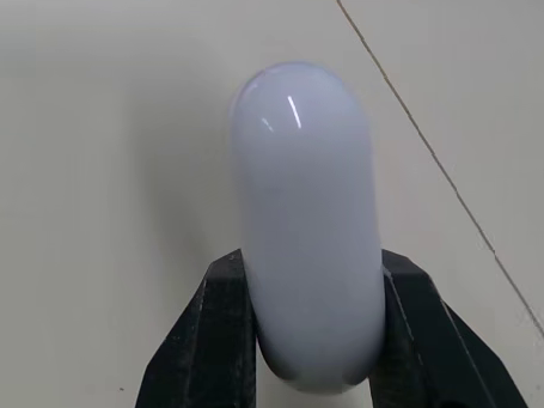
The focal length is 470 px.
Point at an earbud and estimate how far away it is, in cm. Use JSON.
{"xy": [301, 142], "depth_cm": 6.5}
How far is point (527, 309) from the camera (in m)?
0.22
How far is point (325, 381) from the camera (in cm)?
7.1
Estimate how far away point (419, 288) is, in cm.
7.3
